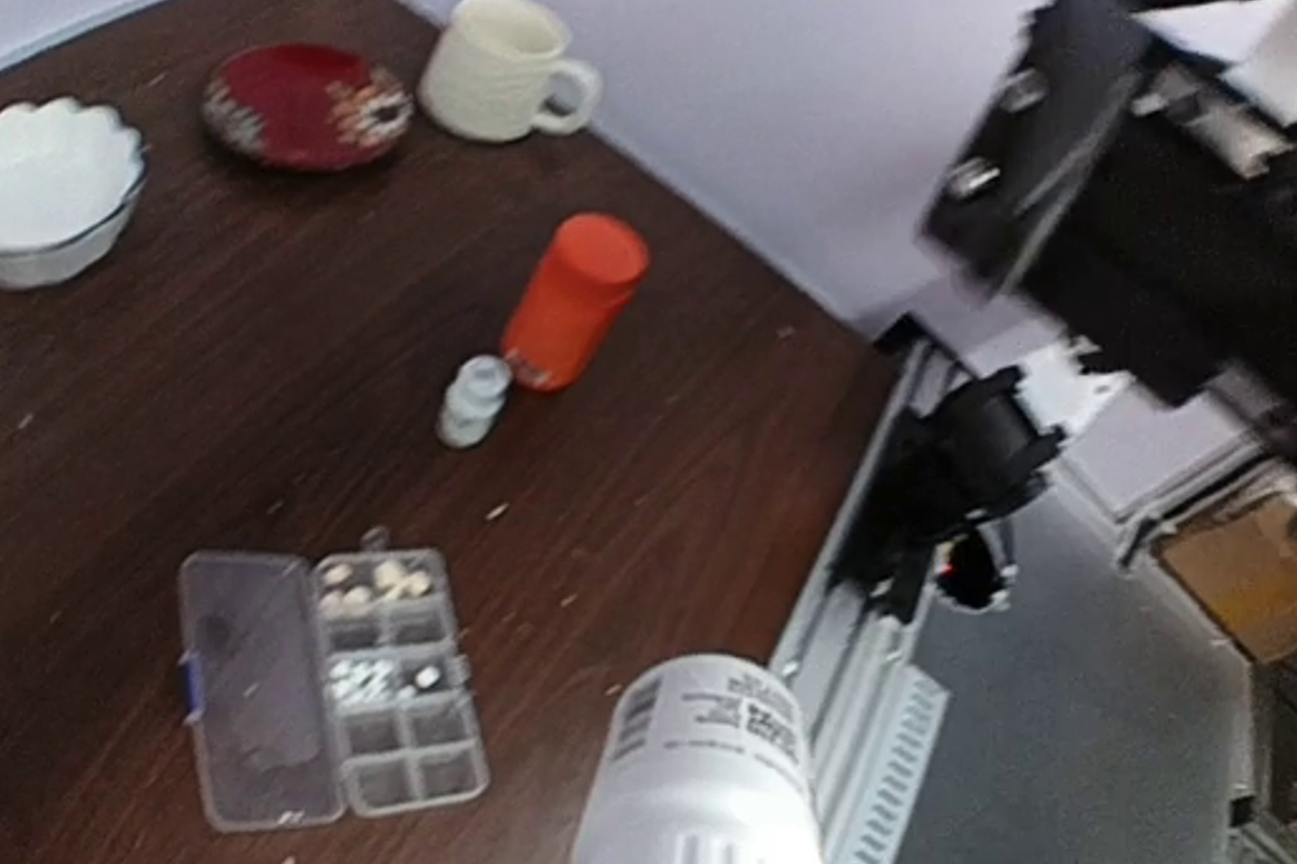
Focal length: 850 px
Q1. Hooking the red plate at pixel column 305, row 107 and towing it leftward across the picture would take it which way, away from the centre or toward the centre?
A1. away from the centre

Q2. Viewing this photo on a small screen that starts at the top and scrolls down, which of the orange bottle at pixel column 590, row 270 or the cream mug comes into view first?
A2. the cream mug

